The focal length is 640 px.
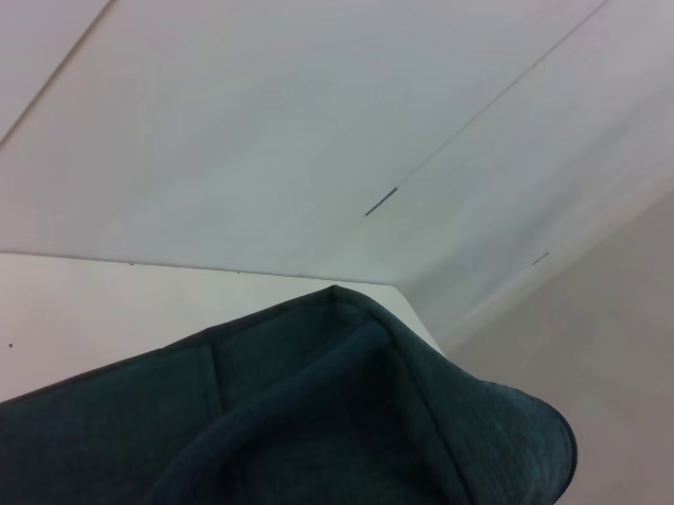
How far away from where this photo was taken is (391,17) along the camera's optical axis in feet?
1.376

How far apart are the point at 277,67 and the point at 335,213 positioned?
236 millimetres

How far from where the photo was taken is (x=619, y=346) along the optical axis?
1608mm

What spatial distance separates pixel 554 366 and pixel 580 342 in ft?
0.298

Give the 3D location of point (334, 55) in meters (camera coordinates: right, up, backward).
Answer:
(-0.001, 0.127, -0.420)

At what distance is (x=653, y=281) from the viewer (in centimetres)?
157.2

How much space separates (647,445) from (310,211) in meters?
1.365

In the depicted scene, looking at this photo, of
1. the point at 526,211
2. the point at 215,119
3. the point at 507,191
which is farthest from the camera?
the point at 526,211

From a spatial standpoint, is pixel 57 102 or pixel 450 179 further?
pixel 450 179

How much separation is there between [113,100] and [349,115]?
0.623 ft

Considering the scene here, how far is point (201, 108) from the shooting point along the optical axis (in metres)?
0.394

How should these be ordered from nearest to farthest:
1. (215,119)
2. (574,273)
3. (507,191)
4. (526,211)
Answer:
(215,119) → (507,191) → (526,211) → (574,273)

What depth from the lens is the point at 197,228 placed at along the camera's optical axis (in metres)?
0.509

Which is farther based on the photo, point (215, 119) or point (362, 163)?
point (362, 163)

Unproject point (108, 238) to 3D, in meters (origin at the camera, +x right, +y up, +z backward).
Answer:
(-0.160, 0.010, -0.455)

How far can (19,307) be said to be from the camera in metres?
0.389

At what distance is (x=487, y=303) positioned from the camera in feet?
4.802

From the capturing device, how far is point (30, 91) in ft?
1.055

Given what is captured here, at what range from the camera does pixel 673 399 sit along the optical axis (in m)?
1.558

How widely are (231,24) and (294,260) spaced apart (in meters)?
0.339

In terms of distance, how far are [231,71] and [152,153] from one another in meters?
0.073

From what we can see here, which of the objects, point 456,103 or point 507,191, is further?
point 507,191

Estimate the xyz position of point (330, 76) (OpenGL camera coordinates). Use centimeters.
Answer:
(-0.4, 11.8, -43.7)
